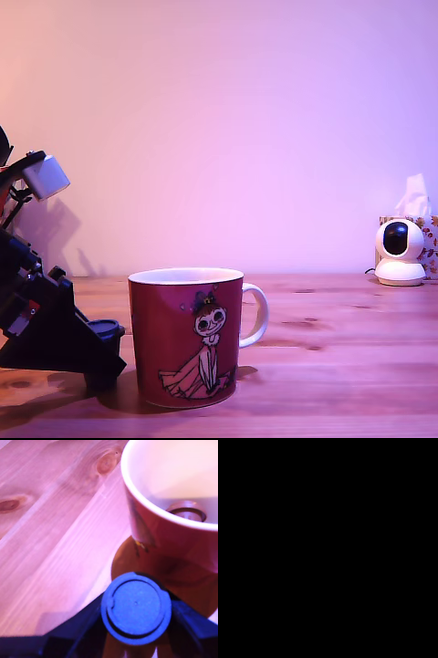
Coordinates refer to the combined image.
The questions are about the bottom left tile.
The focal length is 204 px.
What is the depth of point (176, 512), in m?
0.150
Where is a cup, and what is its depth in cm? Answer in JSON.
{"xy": [194, 537], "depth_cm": 8.4}
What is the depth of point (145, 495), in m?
0.137
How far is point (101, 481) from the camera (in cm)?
20.7
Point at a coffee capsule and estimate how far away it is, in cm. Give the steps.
Position in the image: (135, 607)
Endpoints: (106, 588), (164, 632)
Apparent size = sqrt((164 - 106)^2 + (632 - 588)^2) = 73 px
Actual size: about 3.2 cm
Distance = focal length * actual size / apparent size = 204 * 3.2 / 73 = 8.9 cm
